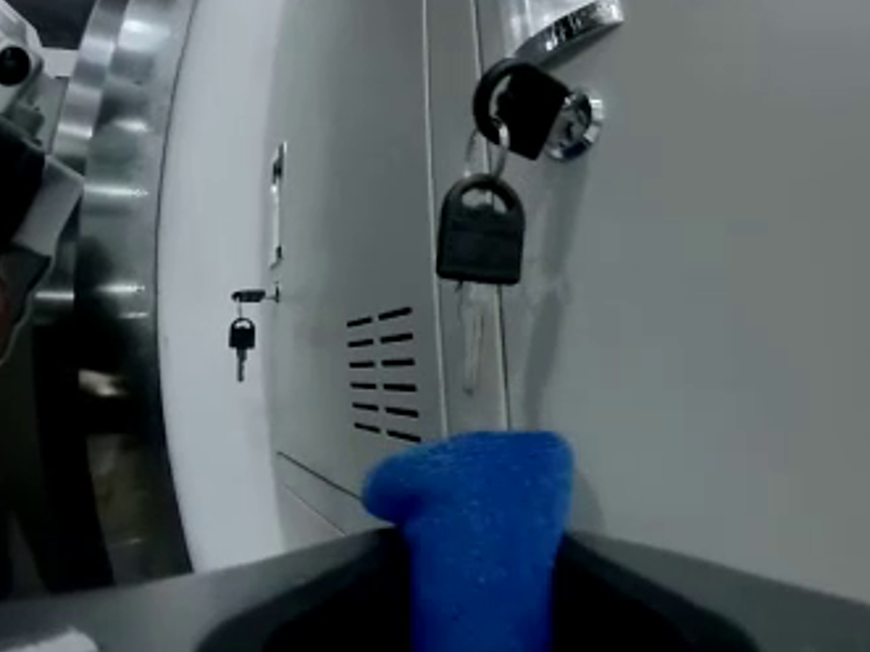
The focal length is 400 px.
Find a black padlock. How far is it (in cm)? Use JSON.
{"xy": [482, 232], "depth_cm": 9.2}
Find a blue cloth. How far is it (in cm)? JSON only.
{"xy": [477, 608], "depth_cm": 7.5}
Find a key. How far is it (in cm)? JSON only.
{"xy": [240, 332], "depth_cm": 30.3}
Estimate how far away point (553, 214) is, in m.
0.11
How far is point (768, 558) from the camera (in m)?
0.07
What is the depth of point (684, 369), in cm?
8.7
